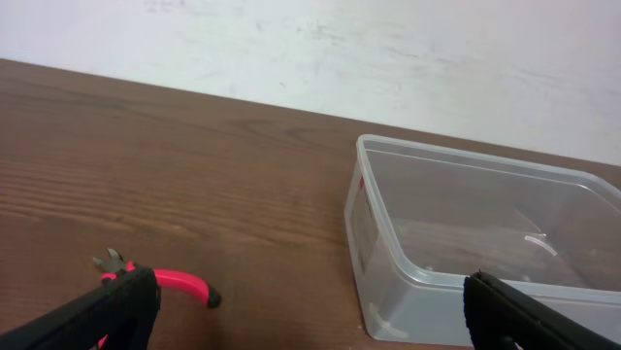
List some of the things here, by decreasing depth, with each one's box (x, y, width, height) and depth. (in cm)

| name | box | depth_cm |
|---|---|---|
| clear plastic bin | [344, 135, 277, 210] | 39.0 |
| red wire cutter | [93, 248, 128, 60] | 25.8 |

